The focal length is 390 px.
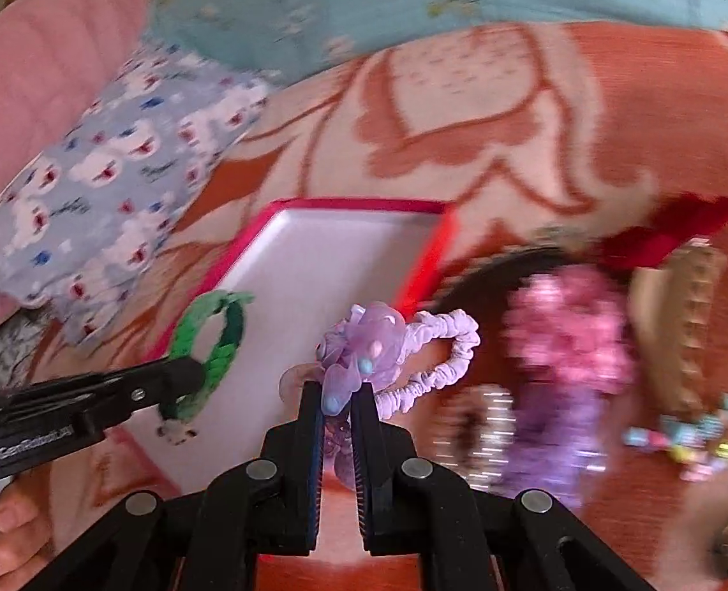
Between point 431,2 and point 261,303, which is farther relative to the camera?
point 431,2

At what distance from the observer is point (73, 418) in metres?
0.109

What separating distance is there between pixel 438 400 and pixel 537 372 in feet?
0.213

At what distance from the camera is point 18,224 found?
1.251 ft

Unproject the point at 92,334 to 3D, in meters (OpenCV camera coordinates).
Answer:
(-0.374, 0.055, 0.448)

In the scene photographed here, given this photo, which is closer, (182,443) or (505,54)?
(182,443)

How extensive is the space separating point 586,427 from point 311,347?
0.201 metres

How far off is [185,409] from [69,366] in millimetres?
407

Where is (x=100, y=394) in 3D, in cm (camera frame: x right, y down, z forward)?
(-10.6, 4.1, 13.0)

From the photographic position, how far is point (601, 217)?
273 mm

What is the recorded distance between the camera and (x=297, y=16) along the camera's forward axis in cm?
48.5

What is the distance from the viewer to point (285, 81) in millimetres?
603

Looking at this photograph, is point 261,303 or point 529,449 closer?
point 529,449

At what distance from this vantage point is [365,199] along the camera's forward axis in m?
0.345

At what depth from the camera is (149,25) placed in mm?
565

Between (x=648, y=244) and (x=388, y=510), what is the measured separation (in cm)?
22.7

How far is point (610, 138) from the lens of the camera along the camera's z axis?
0.298 metres
